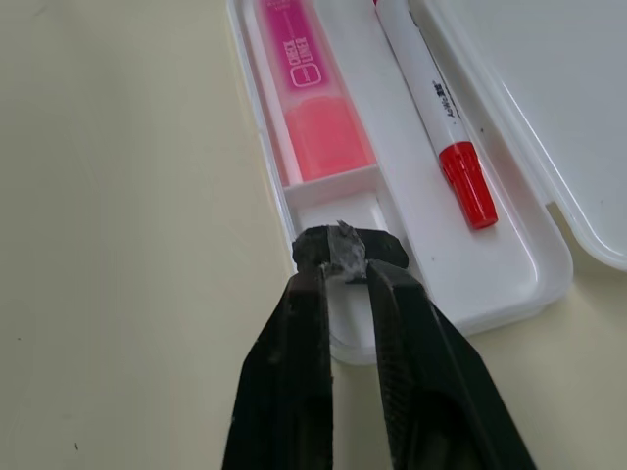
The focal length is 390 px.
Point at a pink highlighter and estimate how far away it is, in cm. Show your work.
Position in the image: (327, 134)
Endpoints: (276, 92), (338, 74)
Apparent size = sqrt((338 - 276)^2 + (92 - 74)^2) = 65 px
Real size ≈ 2.6 cm
Distance from the camera = focal length * real size / apparent size = 390 * 2.6 / 65 = 15.6 cm
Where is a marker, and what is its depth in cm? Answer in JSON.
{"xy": [452, 144], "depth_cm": 14.5}
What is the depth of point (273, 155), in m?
0.155
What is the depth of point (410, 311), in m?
0.073
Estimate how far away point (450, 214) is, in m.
0.145
